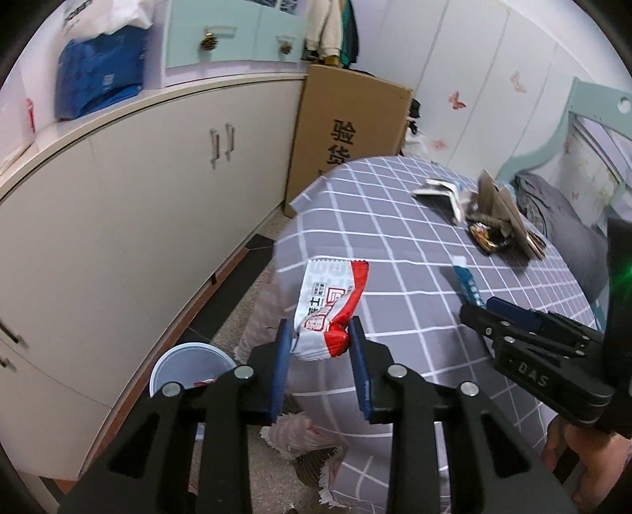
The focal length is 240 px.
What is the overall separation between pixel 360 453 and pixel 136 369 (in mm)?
798

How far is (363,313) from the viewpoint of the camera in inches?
6.44

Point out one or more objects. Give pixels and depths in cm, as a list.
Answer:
- cardboard box (348, 130): 92.0 cm
- white bin (189, 369): 59.5 cm

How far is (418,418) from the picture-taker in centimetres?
5.5

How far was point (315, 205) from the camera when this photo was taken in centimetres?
24.3

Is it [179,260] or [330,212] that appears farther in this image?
[179,260]

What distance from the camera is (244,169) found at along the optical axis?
80.6cm

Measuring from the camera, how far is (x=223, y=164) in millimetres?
678

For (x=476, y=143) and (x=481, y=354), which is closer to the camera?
(x=481, y=354)

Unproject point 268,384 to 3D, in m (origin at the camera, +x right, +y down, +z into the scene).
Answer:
(-0.017, 0.041, 0.074)

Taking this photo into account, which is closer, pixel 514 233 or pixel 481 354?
pixel 481 354

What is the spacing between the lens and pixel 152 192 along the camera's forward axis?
46.1 centimetres

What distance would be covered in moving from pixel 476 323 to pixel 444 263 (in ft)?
0.283

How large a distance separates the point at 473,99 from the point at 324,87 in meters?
1.061

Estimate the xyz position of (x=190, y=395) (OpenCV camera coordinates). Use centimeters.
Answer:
(-4.4, 4.6, 6.7)

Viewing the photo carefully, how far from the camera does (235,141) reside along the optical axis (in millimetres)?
679

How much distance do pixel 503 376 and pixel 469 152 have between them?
1.709m

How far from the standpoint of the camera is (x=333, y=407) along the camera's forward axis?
0.433 feet
